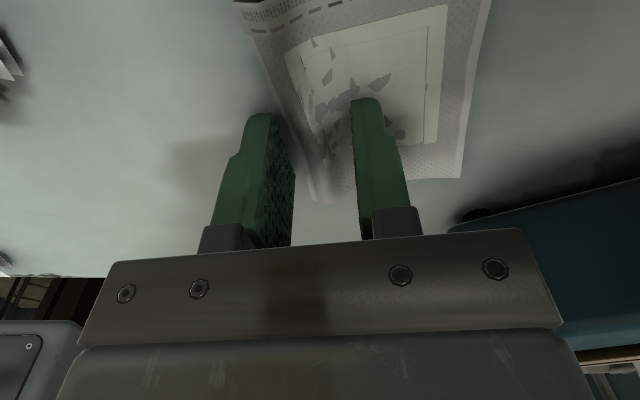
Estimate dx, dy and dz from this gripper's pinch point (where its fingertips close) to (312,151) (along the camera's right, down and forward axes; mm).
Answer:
(-3, 4, -6)

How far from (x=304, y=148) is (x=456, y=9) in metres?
0.067

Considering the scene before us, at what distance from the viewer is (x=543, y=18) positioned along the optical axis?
0.311 feet

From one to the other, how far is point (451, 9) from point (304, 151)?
0.068 m

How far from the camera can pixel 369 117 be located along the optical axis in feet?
0.338

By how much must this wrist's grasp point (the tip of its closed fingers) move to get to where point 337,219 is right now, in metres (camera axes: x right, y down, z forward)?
(0.010, 0.035, 0.047)

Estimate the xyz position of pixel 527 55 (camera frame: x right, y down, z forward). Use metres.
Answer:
(0.069, -0.048, 0.104)

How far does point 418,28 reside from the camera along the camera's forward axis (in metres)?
0.092

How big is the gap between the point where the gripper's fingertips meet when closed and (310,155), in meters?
0.007

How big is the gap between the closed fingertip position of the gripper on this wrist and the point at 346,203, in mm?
46

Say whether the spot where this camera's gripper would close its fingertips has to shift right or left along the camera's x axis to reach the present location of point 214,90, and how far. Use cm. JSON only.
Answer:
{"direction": "left", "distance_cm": 3.7}

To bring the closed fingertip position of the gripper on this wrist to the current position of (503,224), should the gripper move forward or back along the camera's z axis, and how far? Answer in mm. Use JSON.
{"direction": "forward", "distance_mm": 29}

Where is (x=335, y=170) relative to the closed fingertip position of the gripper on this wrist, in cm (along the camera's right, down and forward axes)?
(0.7, 1.1, 0.9)

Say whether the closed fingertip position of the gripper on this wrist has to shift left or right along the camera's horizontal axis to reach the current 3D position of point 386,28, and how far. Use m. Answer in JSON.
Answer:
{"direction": "right", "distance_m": 0.020}

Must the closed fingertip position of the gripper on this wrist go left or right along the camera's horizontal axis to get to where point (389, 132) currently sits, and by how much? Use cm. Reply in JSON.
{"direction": "right", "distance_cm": 2.8}

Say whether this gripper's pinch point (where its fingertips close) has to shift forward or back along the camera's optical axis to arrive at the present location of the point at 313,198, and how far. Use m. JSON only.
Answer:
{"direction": "forward", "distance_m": 0.024}

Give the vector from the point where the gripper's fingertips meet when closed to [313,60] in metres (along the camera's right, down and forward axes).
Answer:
(-0.002, -0.021, -0.031)

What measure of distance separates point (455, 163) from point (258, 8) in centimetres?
10.0

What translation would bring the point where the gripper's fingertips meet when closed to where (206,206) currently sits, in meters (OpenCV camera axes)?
(-0.059, 0.027, 0.033)

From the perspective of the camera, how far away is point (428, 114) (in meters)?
0.115
